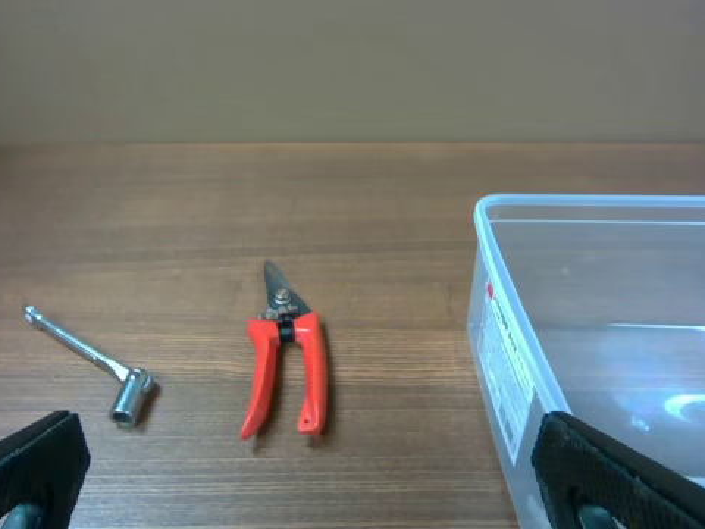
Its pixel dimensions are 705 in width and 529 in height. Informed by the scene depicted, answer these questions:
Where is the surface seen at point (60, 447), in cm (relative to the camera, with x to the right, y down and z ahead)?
(-5.3, 3.4, 8.3)

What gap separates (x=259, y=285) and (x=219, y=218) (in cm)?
11.9

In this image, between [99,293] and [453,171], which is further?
[453,171]

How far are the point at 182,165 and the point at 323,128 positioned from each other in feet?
0.60

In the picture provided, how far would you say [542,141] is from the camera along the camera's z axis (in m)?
0.62

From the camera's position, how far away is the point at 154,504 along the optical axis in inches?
9.37

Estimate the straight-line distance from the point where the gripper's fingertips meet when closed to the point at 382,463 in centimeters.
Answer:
18.6

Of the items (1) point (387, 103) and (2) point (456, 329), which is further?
(1) point (387, 103)

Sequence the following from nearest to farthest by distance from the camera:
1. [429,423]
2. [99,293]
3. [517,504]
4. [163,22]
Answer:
[517,504] → [429,423] → [99,293] → [163,22]

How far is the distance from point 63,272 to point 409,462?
0.32m

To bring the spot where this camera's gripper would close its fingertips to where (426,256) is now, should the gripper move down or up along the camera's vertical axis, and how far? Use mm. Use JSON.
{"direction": "up", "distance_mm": 41}

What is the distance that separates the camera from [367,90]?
58.5cm

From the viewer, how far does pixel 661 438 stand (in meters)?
0.28

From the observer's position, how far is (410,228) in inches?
17.95

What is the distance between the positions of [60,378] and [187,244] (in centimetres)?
16.3

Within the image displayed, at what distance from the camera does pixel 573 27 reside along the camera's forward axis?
548 mm

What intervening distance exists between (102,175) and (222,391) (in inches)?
14.53

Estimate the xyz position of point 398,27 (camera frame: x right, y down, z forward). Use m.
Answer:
(0.051, -0.268, 0.543)

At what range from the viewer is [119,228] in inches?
17.66

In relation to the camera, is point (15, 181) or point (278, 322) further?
point (15, 181)

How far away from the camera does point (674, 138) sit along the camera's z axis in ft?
2.06

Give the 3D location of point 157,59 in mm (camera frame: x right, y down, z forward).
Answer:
(-235, -247, 556)

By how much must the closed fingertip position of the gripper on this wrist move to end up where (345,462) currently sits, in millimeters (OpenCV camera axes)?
(5, 75, 168)

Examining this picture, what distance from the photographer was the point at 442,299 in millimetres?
375

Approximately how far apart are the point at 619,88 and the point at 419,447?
52.5 centimetres

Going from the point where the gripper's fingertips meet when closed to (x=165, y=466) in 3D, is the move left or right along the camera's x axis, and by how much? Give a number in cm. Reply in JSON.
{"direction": "left", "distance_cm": 9.5}

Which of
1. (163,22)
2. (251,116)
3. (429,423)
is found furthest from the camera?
(251,116)
